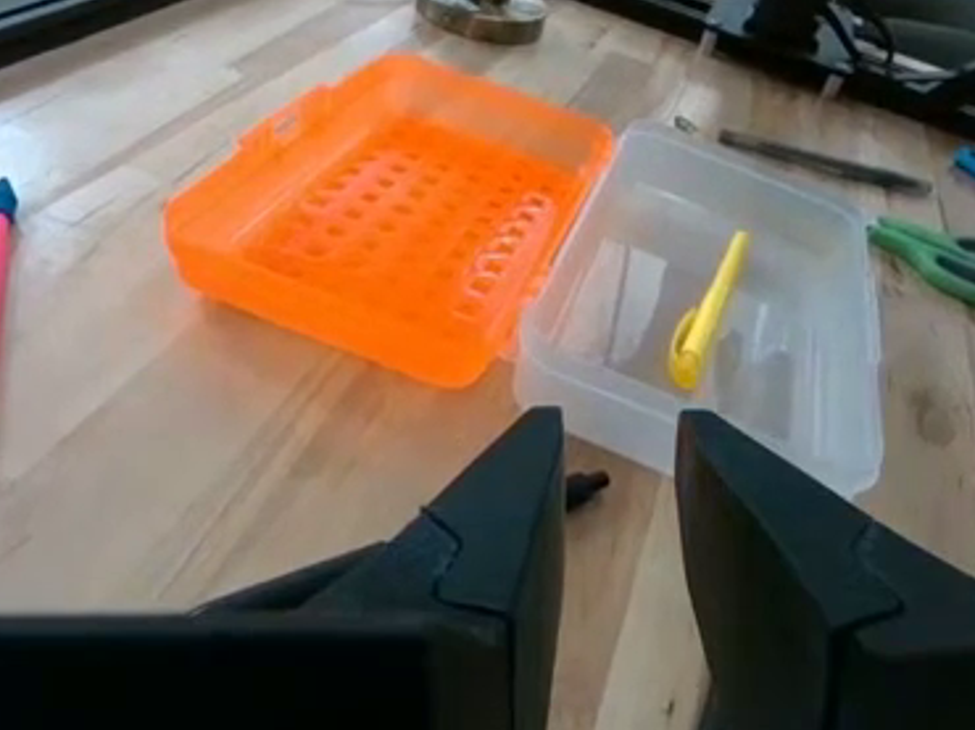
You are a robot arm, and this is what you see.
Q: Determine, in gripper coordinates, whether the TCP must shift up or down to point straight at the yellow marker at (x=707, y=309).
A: down
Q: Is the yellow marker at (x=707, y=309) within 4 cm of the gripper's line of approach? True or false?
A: false
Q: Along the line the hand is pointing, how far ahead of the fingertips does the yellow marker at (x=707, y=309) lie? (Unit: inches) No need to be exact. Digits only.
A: 10
